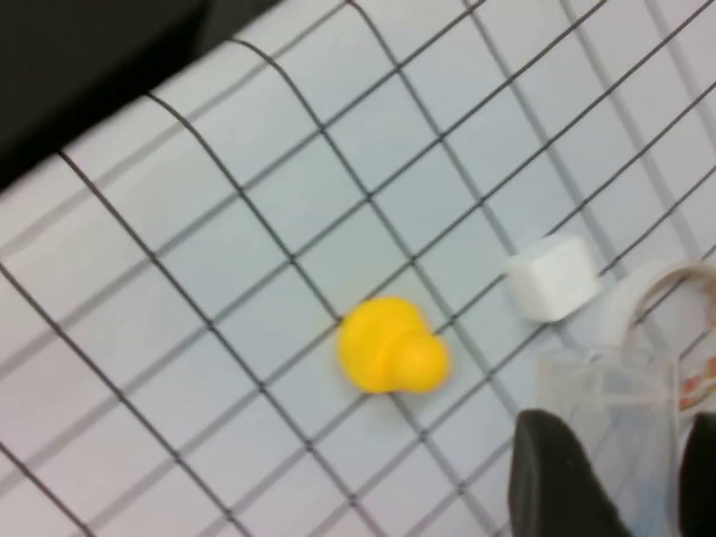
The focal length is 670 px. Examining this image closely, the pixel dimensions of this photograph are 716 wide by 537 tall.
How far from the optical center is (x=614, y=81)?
1.513 feet

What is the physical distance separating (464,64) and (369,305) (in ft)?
0.529

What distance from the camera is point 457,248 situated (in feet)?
1.409

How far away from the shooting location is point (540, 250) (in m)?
0.436

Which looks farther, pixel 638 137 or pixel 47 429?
pixel 638 137

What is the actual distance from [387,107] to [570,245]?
0.145 metres

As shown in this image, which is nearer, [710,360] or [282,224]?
[282,224]

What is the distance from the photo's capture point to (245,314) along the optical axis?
1.251 feet

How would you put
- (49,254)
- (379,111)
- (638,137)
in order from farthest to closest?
1. (638,137)
2. (379,111)
3. (49,254)

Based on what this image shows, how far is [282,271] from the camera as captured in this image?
0.387 m

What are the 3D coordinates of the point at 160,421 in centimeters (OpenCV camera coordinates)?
(-10.2, 7.8, 36.9)

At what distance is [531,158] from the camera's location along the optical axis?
443 millimetres

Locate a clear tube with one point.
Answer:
[604,386]

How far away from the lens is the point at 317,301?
1.303 ft

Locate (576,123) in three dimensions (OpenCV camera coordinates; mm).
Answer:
(152, -103, 453)

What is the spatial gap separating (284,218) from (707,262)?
32.9 centimetres

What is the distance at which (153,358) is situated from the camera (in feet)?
1.196

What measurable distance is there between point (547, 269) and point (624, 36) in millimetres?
173
